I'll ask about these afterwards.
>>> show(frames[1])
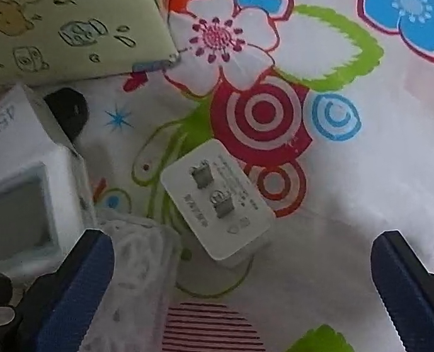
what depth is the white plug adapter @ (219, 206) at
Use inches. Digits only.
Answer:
5.3
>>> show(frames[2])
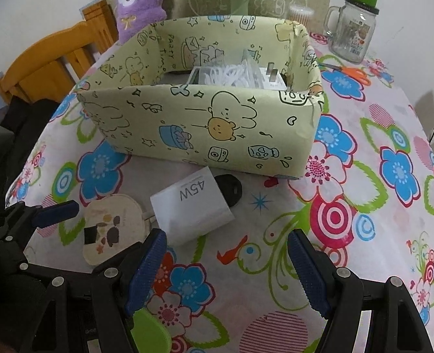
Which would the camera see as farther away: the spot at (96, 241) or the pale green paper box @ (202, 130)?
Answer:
spot at (96, 241)
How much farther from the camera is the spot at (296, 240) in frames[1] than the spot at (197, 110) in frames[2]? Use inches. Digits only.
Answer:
1.9
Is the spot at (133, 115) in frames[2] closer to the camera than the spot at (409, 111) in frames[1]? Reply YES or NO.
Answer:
YES.
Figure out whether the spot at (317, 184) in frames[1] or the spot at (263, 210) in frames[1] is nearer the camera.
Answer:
spot at (263, 210) in frames[1]
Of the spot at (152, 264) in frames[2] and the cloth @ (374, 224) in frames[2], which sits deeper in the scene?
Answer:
cloth @ (374, 224) in frames[2]
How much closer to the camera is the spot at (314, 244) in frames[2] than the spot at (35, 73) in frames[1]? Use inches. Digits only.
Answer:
1.5
